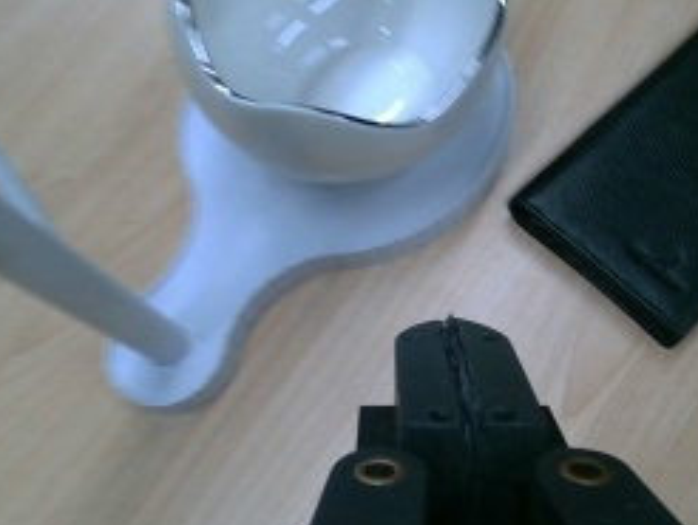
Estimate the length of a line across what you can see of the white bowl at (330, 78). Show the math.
True size ≈ 10.7 cm
Opposite edges: (191, 89), (478, 89)
Apparent size = 478 - 191 = 287 px
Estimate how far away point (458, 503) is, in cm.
8.1
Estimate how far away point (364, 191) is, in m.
0.284
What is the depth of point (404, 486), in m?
0.070
